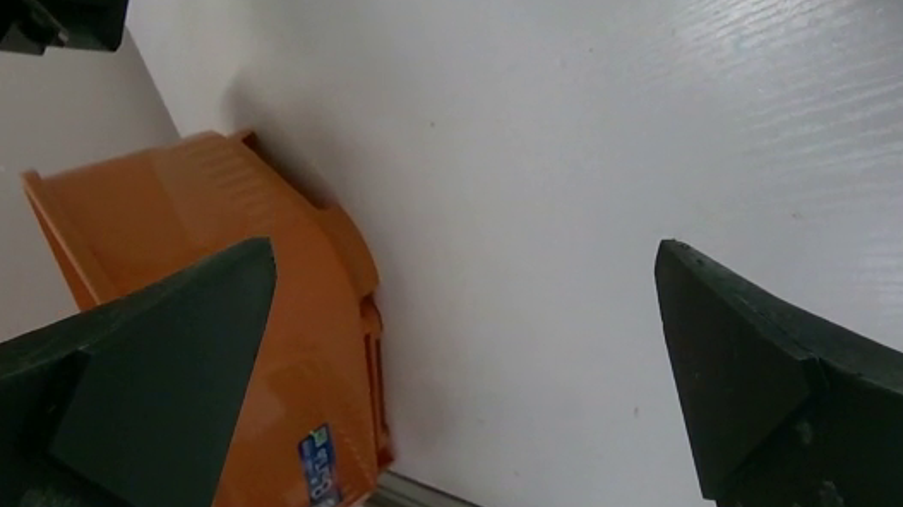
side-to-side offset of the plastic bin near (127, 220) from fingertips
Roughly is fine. left 24 cm
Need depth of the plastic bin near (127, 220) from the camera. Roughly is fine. 44 cm
